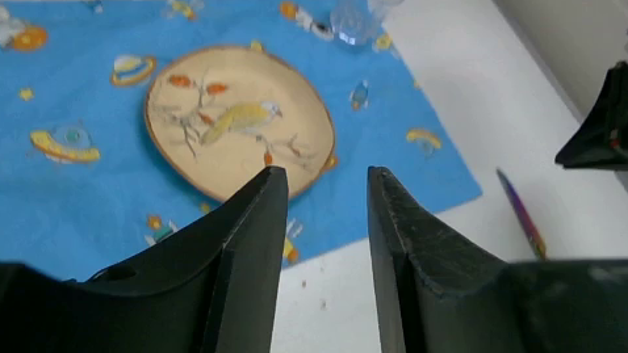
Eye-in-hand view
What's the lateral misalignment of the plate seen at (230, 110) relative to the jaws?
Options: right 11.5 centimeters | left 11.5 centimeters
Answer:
left 11.5 centimeters
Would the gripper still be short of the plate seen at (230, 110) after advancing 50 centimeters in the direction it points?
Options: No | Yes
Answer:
No
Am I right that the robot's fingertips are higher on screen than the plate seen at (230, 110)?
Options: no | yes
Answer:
no
